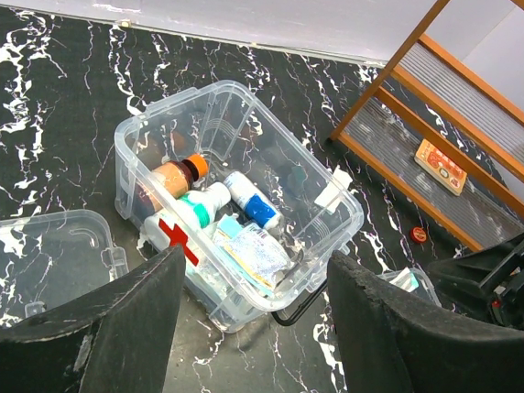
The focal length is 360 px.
how far is the box near (219, 122) in front of gripper along the direction its pointing
Answer in meters. No need to be exact. Just the number.
0.28
Report fingertip-to-red cross near (174, 236) range. Answer in meters. No need to be exact. Just the number.
0.21
lateral delta fingertips to the box near (219, 122)
Answer in meters. No need to be exact.
left by 0.05
